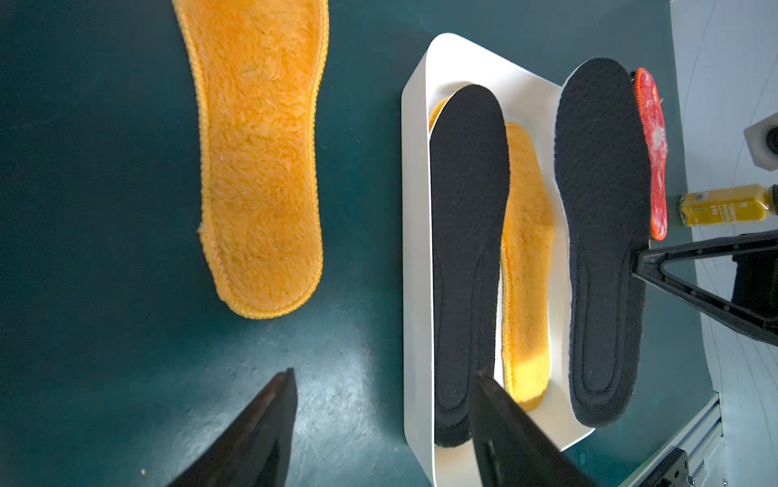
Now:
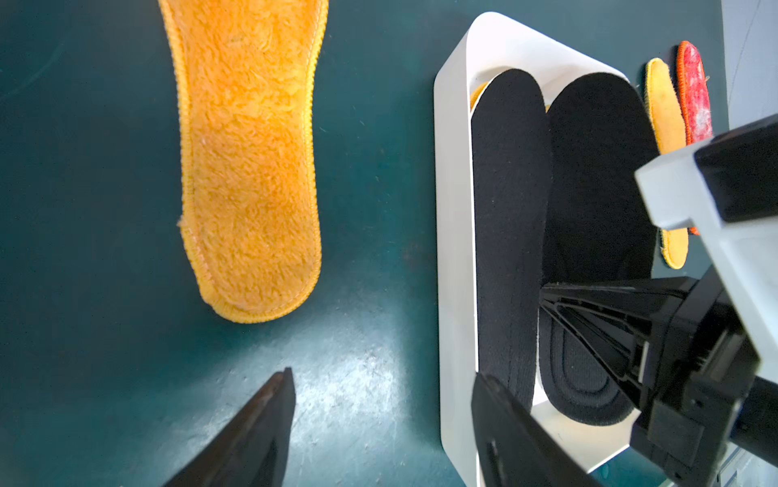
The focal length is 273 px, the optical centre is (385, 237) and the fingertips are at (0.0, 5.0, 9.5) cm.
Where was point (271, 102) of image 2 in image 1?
[279, 124]
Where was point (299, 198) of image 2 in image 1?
[303, 207]
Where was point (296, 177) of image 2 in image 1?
[301, 189]
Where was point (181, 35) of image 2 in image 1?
[203, 67]
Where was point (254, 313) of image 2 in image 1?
[264, 310]
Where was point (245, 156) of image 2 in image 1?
[257, 171]
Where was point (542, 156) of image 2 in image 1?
[502, 163]
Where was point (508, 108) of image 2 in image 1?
[468, 120]
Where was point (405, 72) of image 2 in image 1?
[376, 87]
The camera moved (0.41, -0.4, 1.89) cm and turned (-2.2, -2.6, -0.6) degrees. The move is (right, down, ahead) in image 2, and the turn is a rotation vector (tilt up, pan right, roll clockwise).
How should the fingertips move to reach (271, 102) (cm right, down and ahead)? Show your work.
In image 1: (279, 124)
Lens distortion: small
Corrected for the turn = (279, 124) rotated by (2.2, 2.6, 0.6) degrees = (293, 112)
Disparity in x = 293 - 271 = 22 px
Pixels from centre = 293 - 385 = -92 px
Depth = (focal length * move right - pixels from centre * move ahead) / disparity = (273 * 0.41 - (-92) * 1.89) / 22 = (111.93 - (-173.88)) / 22 = 285.81 / 22 = 13.0 cm
Right of the camera: about -5.5 cm
Down from the camera: about -6.0 cm
From the fingertips = (right, down, depth) - fingertips = (-5.5, -6.0, 13.0) - (0.0, 5.0, 9.5) = (-5.5, -11.0, 3.5) cm
If I closed now, would that point be between the fingertips? no
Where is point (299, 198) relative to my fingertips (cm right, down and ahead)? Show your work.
In image 1: (303, 207)
Lens distortion: small
Corrected for the turn = (303, 207) rotated by (2.2, 2.6, 0.6) degrees = (316, 196)
Disparity in x = 316 - 299 = 17 px
Pixels from centre = 316 - 385 = -69 px
Depth = (focal length * move right - pixels from centre * move ahead) / disparity = (273 * 0.41 - (-69) * 1.89) / 17 = (111.93 - (-130.41)) / 17 = 242.34 / 17 = 14.3 cm
Right of the camera = (x - centre x) * depth / focal length = (299 - 385) * 14.3 / 273 = -4.5 cm
Down from the camera = (y - centre y) * depth / focal length = (198 - 237) * 14.3 / 273 = -2.0 cm
From the fingertips = (right, down, depth) - fingertips = (-4.5, -2.0, 14.3) - (0.0, 5.0, 9.5) = (-4.5, -7.0, 4.8) cm
If I closed now, would that point be between the fingertips? no
